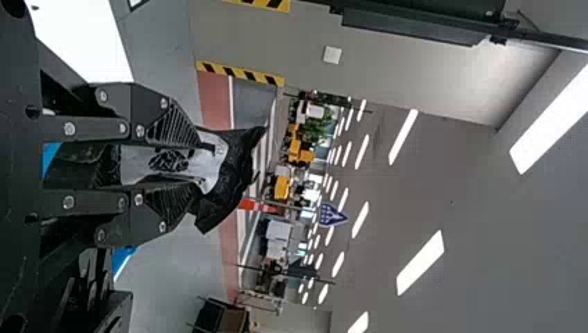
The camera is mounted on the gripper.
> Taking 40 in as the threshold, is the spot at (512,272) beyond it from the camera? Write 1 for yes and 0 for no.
1
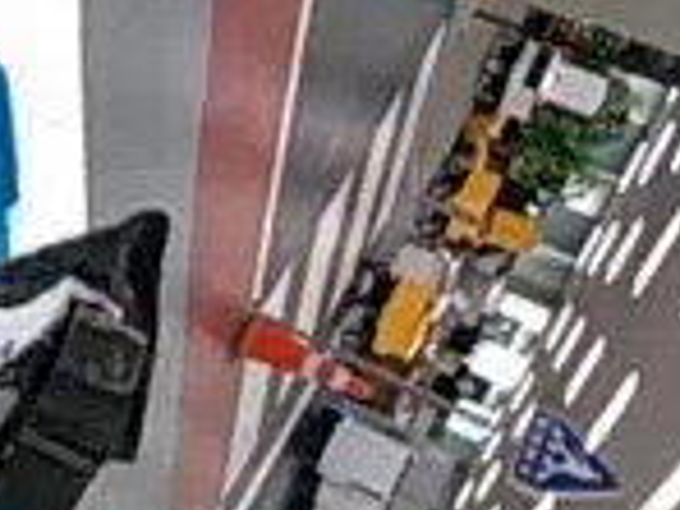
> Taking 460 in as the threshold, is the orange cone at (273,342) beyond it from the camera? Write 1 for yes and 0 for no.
0
